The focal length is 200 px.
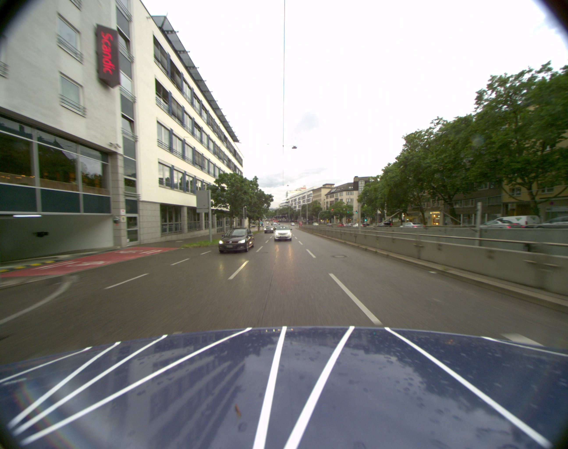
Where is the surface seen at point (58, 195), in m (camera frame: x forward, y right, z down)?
(10.10, -11.49, -1.57)

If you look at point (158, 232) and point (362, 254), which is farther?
point (158, 232)

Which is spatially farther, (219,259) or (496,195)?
(496,195)

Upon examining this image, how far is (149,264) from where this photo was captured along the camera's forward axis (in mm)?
9018

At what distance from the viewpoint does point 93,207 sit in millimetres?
11979

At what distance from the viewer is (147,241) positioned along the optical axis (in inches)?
624

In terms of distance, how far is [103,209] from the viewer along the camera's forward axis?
1265 centimetres

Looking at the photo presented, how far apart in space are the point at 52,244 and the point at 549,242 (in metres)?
29.7

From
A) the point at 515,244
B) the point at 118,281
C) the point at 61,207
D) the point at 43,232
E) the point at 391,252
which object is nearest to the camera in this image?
the point at 118,281

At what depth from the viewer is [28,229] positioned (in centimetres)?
1339

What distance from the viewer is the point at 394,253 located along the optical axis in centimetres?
903

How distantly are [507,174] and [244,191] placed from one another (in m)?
28.9

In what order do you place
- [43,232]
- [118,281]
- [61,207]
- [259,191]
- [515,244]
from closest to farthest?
[118,281]
[61,207]
[515,244]
[43,232]
[259,191]

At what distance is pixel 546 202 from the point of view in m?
27.0

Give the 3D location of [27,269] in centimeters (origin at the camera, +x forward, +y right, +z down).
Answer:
(827, -1070, 176)

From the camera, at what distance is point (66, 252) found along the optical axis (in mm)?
13483

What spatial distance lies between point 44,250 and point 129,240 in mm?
4851

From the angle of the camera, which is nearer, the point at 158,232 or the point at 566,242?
the point at 566,242

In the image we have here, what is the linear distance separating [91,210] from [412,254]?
17053mm

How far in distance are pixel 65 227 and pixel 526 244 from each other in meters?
28.7

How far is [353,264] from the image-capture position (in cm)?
802

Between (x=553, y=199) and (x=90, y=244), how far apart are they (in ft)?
163

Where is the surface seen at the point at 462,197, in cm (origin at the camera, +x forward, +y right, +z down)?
(4055, 3610, -601)
